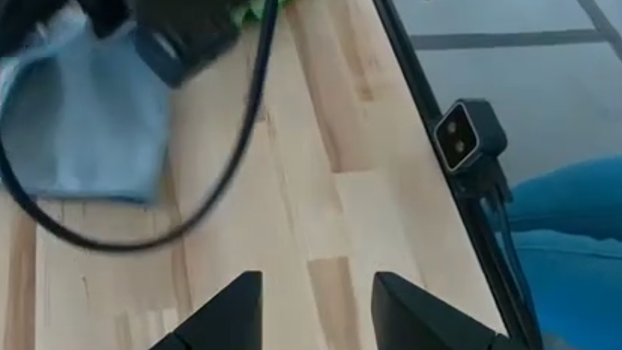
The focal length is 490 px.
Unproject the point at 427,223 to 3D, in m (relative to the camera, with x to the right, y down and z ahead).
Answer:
(0.091, 0.038, 0.388)

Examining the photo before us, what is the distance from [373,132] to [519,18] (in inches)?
70.61

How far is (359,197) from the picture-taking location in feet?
1.271

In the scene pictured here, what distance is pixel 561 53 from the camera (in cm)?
189.6

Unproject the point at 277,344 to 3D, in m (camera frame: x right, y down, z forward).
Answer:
(-0.023, 0.114, 0.318)

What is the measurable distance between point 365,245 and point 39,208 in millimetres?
237

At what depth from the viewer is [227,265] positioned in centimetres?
33.8

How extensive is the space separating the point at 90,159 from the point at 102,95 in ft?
0.201

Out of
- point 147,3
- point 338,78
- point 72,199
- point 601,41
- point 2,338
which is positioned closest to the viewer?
point 147,3

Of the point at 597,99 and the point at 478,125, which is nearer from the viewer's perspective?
the point at 478,125

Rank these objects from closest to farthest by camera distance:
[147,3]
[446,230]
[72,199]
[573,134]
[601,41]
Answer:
[147,3], [72,199], [446,230], [573,134], [601,41]

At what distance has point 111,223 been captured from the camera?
335mm

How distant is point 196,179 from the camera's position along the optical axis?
36.6 centimetres

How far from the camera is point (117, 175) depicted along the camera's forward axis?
1.160 ft

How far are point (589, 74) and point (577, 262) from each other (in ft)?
4.679

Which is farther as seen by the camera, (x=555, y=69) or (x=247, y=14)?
(x=555, y=69)

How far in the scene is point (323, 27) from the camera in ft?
1.567

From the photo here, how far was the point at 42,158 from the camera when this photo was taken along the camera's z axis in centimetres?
34.8

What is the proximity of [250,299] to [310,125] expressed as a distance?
0.333 meters

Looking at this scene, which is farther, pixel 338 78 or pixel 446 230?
pixel 338 78

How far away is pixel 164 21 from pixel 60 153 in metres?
0.163

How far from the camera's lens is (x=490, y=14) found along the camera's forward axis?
1932 mm

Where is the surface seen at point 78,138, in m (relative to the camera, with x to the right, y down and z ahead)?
(-0.177, -0.027, 0.362)
